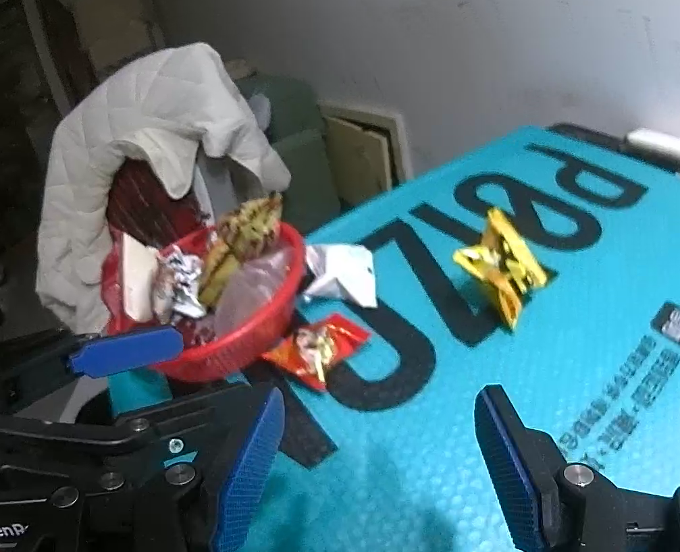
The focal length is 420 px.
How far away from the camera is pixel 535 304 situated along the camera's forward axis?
0.957ft

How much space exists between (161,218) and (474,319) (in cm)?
65.9

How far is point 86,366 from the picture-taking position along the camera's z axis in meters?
0.163

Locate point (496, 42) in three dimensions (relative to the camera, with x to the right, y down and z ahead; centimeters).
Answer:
(25.9, -40.5, 59.6)

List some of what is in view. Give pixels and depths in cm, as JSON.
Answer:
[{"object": "white quilted jacket", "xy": [152, 140], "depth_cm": 68.3}, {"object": "yellow packet", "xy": [500, 265], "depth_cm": 26.9}, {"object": "teal mat", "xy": [659, 397], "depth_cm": 20.1}, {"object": "white packet", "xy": [342, 272], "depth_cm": 33.5}, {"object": "red basket", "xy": [254, 343], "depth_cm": 27.4}, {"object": "red snack packet", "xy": [318, 353], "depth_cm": 27.9}]

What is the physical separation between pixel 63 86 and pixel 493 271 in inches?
140.37

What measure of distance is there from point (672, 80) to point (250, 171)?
71.4cm

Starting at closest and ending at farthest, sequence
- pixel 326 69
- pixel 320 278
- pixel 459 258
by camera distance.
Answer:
pixel 459 258 < pixel 320 278 < pixel 326 69

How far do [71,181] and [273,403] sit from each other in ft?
2.897

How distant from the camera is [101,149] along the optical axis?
68.3cm

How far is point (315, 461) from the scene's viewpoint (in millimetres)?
240

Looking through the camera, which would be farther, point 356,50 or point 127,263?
point 356,50

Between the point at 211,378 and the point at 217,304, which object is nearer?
the point at 211,378

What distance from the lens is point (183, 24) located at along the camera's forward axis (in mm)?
2070

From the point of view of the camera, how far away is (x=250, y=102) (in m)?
1.189

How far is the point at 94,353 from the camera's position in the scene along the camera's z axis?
16.7 cm

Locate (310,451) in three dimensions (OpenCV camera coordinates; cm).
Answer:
(-2.0, 11.0, 24.7)

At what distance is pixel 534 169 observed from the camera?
438 mm
